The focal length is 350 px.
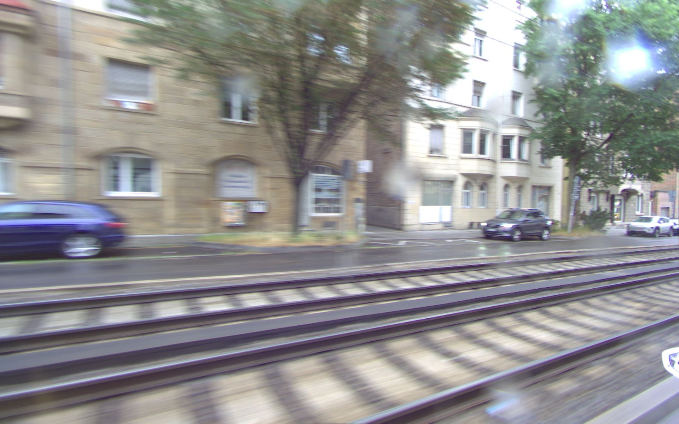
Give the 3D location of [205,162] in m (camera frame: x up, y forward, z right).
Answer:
(2.12, 14.69, -5.77)

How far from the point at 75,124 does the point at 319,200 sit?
1244cm

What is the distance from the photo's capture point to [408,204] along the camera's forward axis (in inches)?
806

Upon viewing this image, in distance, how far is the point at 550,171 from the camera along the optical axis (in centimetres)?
2791

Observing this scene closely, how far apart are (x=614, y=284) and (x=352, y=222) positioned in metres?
10.2

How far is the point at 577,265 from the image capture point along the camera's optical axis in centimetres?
941

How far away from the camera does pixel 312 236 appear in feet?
42.4

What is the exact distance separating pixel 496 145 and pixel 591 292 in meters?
19.4

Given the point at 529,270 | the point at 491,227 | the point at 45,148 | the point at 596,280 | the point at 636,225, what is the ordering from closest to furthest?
the point at 596,280 < the point at 529,270 < the point at 45,148 < the point at 491,227 < the point at 636,225

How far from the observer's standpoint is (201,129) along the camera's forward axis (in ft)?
47.7

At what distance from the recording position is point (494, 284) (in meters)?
6.81

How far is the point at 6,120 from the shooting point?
1124cm

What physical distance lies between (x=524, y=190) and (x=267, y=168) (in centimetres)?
1997

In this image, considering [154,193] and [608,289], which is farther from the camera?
[154,193]

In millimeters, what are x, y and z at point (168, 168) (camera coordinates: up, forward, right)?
(1797, 13987, -6985)

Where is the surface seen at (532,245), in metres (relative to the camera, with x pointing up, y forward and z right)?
(-1.27, 14.99, 8.17)

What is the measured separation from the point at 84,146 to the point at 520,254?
621 inches

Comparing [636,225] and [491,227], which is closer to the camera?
[491,227]

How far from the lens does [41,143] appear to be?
12.0 meters

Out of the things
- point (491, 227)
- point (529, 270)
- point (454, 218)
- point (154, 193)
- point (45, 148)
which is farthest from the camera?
point (454, 218)

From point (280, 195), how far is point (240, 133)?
3.18 meters

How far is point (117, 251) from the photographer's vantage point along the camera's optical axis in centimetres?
1026

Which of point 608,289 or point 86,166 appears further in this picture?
point 86,166
